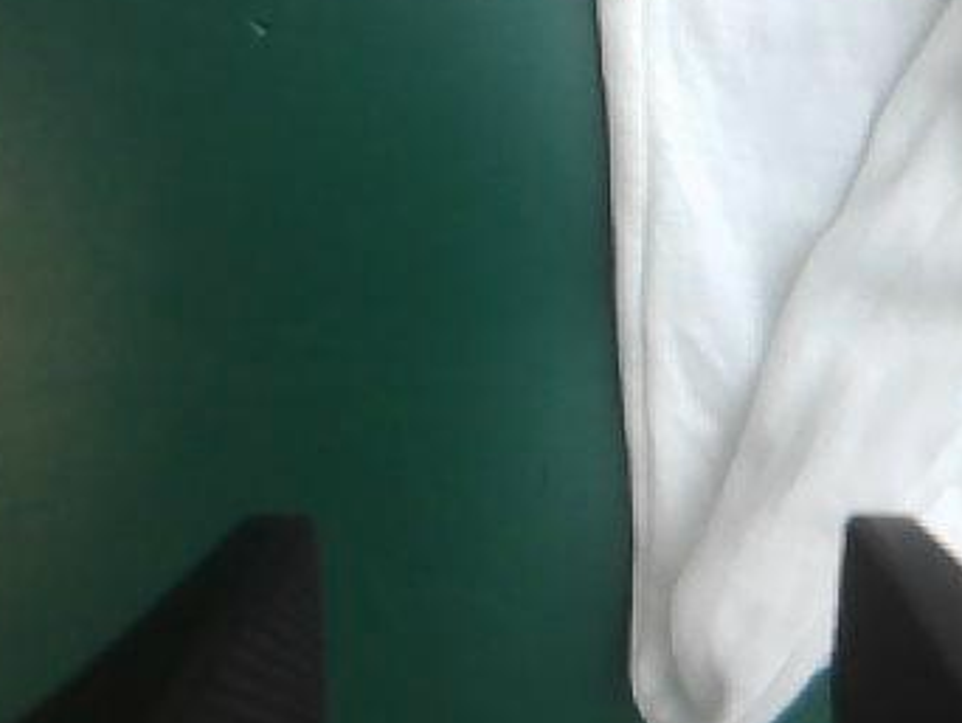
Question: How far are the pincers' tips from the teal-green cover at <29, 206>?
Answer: The separation between the fingertips and the teal-green cover at <29, 206> measures 13.8 centimeters.

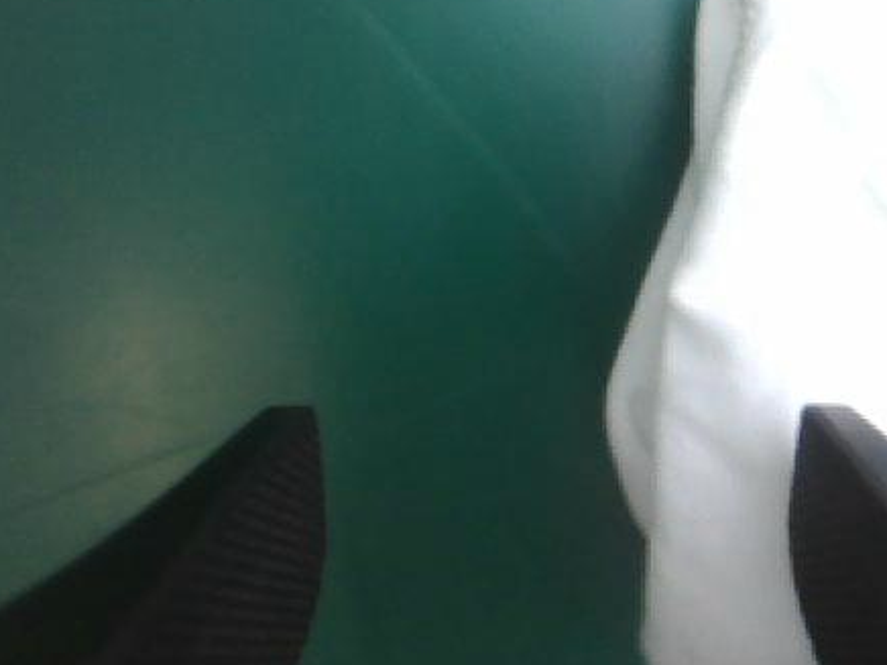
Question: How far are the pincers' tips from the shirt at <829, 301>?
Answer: The separation between the fingertips and the shirt at <829, 301> measures 4.5 centimeters.

